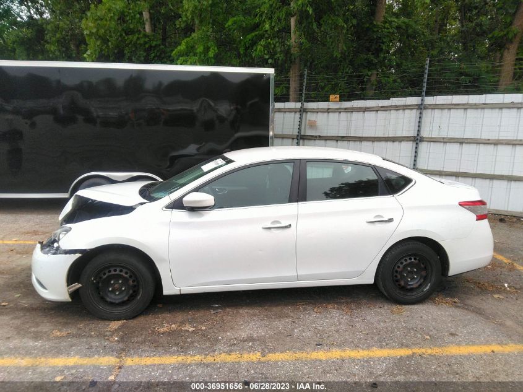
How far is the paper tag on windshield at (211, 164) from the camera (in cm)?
434.4
